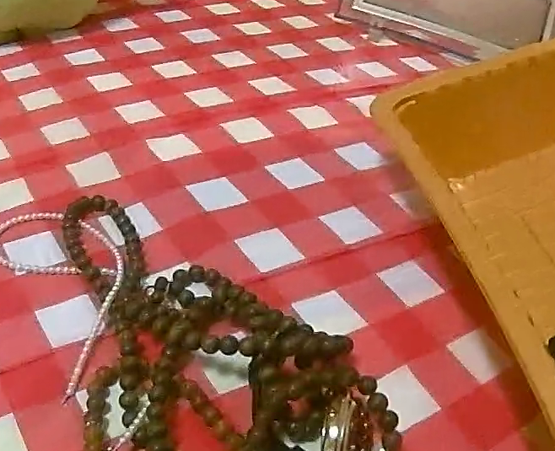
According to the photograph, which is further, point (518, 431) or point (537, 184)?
point (537, 184)

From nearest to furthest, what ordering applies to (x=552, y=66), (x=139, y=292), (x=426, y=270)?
(x=139, y=292), (x=426, y=270), (x=552, y=66)

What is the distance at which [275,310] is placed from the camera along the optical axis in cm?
27.3

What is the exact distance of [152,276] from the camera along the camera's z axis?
30.8 centimetres

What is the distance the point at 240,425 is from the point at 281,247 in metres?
0.11

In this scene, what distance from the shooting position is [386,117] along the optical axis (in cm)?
36.4

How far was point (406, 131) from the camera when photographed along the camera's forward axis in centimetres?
35.3

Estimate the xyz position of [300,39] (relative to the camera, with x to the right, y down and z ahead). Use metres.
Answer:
(0.024, -0.176, 0.574)

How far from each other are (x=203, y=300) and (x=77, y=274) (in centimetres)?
6.7

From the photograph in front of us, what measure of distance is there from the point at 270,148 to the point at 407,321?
0.523 feet

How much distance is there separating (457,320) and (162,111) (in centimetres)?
24.7

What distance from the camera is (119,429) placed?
0.23 m

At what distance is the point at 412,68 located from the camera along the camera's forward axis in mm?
557

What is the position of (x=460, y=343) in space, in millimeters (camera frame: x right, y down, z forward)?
(91, 55, 296)

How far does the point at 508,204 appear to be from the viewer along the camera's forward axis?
1.240 feet

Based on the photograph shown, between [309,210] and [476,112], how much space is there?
128 millimetres

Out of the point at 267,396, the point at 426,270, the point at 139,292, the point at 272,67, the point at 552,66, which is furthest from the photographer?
the point at 272,67

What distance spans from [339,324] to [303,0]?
1.540 ft

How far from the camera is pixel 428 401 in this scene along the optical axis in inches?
10.43

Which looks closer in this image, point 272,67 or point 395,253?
point 395,253

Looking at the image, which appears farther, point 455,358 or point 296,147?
point 296,147

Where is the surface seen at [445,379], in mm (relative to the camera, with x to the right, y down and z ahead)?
(79, 68, 277)

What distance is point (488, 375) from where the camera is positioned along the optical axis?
0.926 ft
